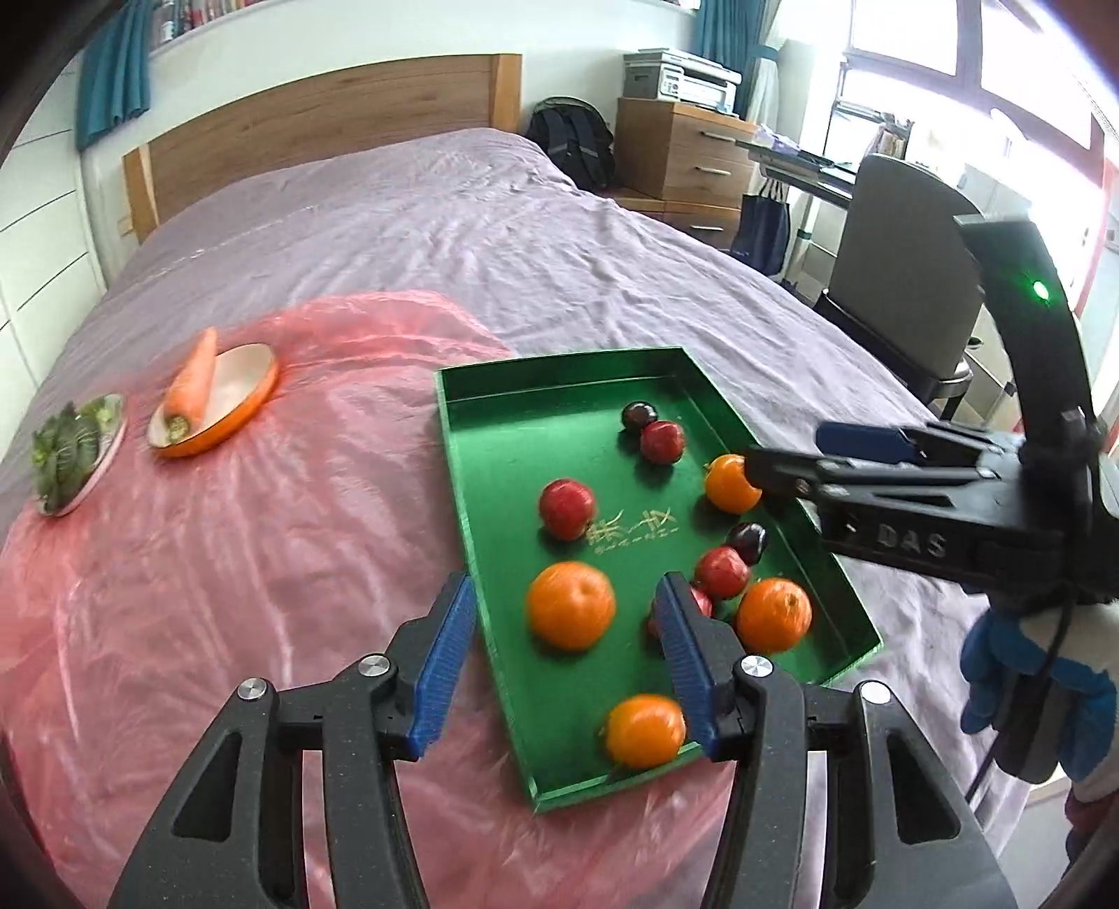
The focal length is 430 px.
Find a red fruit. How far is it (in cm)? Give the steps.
Pixel: (568, 509)
Opposite edges: (549, 532), (582, 484)
Size in pixels = sqrt((582 - 549)**2 + (532 - 484)**2) = 58 px
Physical size ~ 3.4 cm
Depth = focal length * physical size / size in pixels = 430 * 3.4 / 58 = 25.2 cm
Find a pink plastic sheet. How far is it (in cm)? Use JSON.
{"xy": [278, 556], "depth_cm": 22.7}
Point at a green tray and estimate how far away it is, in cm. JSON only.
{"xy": [522, 424], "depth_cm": 33.0}
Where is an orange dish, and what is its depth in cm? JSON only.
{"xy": [246, 373], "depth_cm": 36.0}
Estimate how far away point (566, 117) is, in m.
1.224
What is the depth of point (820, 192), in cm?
94.4
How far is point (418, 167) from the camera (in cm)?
92.8
